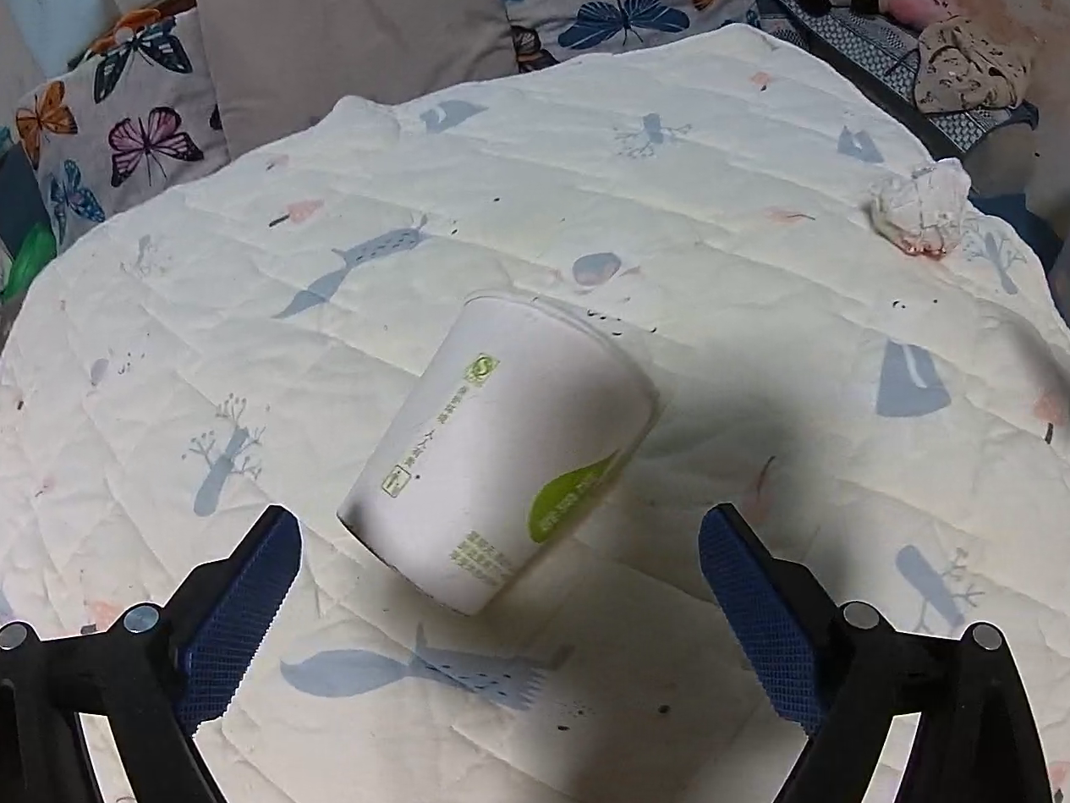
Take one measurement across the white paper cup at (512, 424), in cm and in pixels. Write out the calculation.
True span ≈ 8.5 cm
Edge pixels: (398, 572), (591, 324)
Apparent span = √((591 − 398)² + (572 − 324)²) = 314 px
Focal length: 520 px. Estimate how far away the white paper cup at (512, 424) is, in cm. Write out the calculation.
Depth = focal length × true span ÷ apparent span = 520 × 8.5 ÷ 314 = 14.1 cm
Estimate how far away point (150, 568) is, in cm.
19.1
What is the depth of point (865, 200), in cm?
24.0
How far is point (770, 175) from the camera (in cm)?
26.2
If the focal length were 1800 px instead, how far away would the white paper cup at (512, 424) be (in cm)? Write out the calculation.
Depth = focal length × true span ÷ apparent span = 1800 × 8.5 ÷ 314 = 48.7 cm
